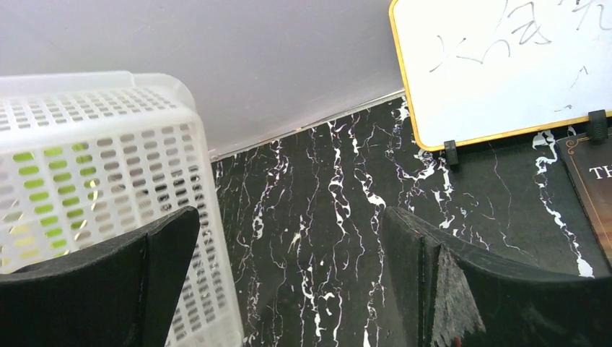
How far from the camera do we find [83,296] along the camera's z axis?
69mm

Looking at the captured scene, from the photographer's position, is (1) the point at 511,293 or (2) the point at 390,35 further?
(2) the point at 390,35

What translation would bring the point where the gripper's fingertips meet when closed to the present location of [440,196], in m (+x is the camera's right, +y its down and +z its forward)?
(0.186, 0.010, 0.263)

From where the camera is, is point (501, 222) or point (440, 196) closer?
point (501, 222)

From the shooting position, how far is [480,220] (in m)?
0.38

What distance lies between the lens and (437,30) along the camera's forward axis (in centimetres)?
39.3

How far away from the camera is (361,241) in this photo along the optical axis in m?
0.44

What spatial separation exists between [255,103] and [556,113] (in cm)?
45.4

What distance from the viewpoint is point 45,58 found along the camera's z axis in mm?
522

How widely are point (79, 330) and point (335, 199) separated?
17.30 inches

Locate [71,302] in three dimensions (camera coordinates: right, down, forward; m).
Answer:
(-0.050, 0.027, 0.065)

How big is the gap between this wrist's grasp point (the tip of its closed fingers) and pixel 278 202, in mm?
409

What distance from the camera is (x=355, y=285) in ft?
1.38

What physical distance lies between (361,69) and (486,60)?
189 millimetres

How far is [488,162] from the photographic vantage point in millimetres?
400

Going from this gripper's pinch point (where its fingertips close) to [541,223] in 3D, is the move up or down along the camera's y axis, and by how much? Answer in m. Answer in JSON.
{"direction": "down", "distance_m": 0.035}

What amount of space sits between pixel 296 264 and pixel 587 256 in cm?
34.9

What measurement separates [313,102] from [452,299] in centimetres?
52.1

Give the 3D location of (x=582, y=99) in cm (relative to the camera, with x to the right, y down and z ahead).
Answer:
(30.5, -8.5, 34.1)

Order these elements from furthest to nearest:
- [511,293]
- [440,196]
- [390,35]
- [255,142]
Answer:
[255,142] → [390,35] → [440,196] → [511,293]

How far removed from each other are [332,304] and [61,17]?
57.0cm

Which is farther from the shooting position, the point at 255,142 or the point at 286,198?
the point at 255,142

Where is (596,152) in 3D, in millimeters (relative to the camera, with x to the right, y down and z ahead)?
(316, -26, 337)

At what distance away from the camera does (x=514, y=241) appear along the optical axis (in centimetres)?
34.8

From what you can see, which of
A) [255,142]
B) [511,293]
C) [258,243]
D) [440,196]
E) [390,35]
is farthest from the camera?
[255,142]

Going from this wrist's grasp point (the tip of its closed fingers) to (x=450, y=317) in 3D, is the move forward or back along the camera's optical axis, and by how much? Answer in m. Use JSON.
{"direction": "back", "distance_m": 0.066}

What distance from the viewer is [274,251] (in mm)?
515
